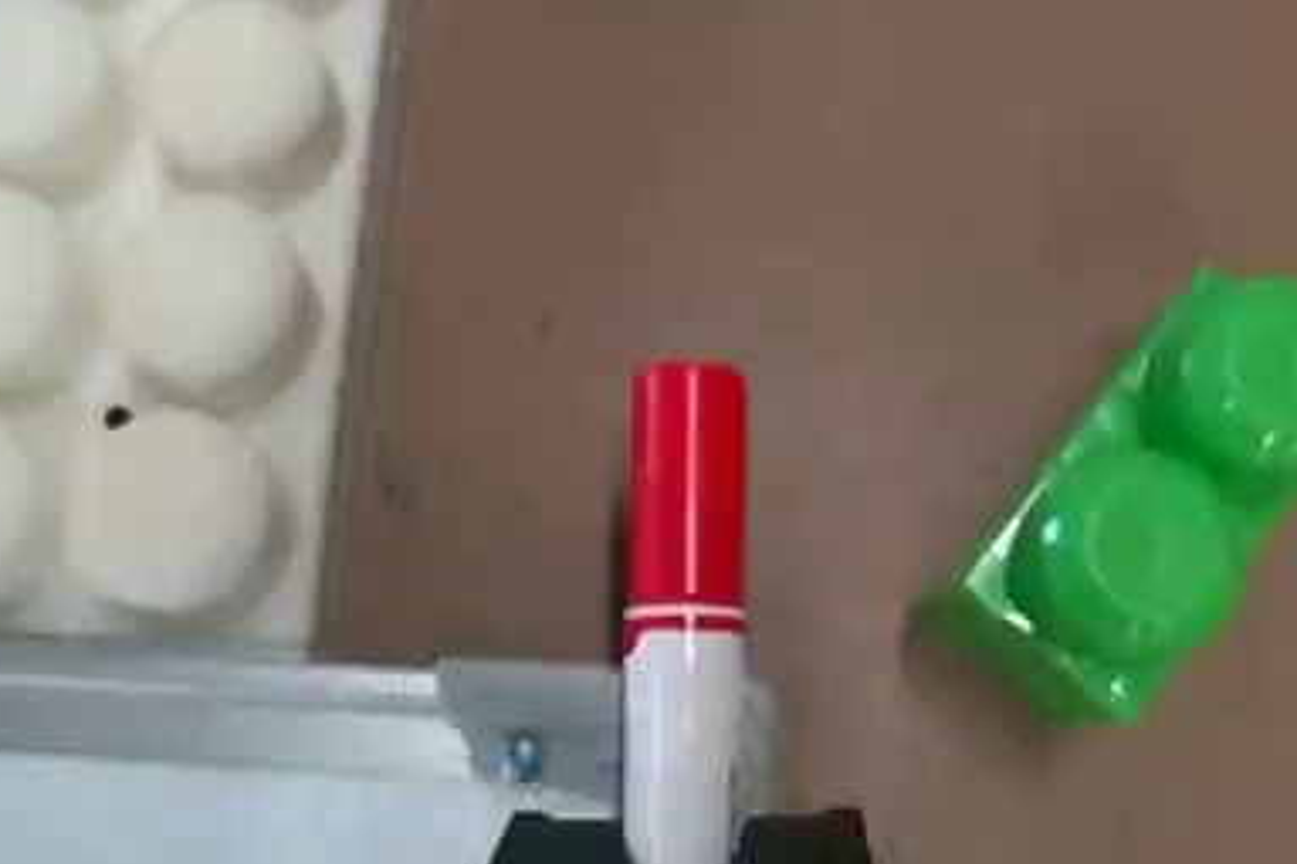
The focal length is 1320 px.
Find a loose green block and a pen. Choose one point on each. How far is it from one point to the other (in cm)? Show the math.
Loose green block: at (1156, 509), depth ~ 16.4 cm
Pen: at (678, 659), depth ~ 13.4 cm
Difference in the image plane ~ 5.9 cm
Depth difference = 16.4 - 13.4 = 3.0 cm
Distance = sqrt(difference in the image plane**2 + depth difference**2) = sqrt(5.9**2 + 3.0**2) = 6.6 cm
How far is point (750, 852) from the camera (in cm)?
13.3
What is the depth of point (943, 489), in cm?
22.0
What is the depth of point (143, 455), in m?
0.174
